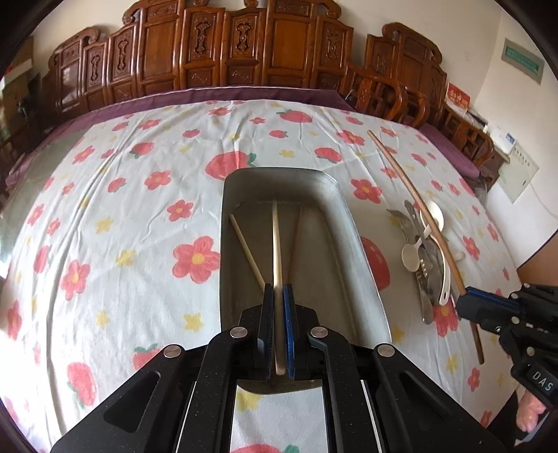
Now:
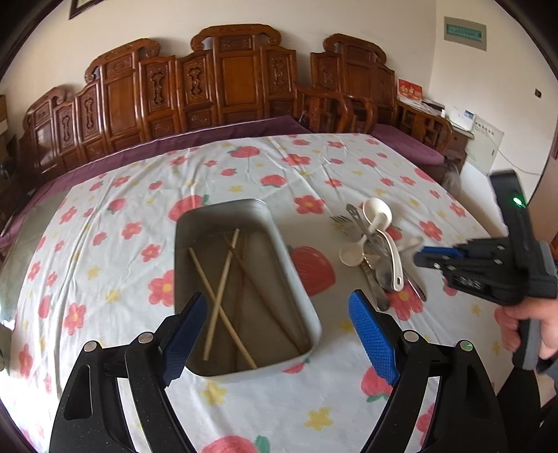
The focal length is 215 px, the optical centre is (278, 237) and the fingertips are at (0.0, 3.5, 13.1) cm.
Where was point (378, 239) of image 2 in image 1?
[430, 246]
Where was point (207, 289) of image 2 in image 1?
[253, 268]
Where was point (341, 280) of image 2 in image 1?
[395, 283]
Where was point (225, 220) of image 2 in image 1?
[279, 188]
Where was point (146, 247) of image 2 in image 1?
[174, 203]
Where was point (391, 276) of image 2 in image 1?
[438, 289]
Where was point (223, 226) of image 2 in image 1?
[275, 194]
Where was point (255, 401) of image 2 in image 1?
[293, 409]
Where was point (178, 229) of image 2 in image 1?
[226, 188]
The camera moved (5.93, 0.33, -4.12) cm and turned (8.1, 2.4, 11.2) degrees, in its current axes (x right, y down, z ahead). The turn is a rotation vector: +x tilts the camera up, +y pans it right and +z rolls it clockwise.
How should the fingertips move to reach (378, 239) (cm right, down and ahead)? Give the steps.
Same point in image 1: (430, 246)
Lens distortion: too large to triangulate
Depth: about 29.9 cm
Right of the camera: about 15.0 cm
Down from the camera: about 0.4 cm
From the fingertips = (right, down, depth) - fingertips = (15.0, 0.4, 29.9) - (0.0, 3.5, 13.1) = (15.0, -3.1, 16.8) cm
Would closing now pinch that exact spot? no
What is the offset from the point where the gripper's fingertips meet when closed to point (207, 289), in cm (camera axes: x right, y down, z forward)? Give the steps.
Same point in image 1: (253, 268)
Lens distortion: too large to triangulate
Depth: about 24.0 cm
Right of the camera: about -8.5 cm
Down from the camera: about 6.2 cm
From the fingertips = (right, down, depth) - fingertips = (-8.5, 6.2, 24.0) - (0.0, 3.5, 13.1) = (-8.5, 2.7, 10.9) cm
Would closing now pinch that exact spot? no
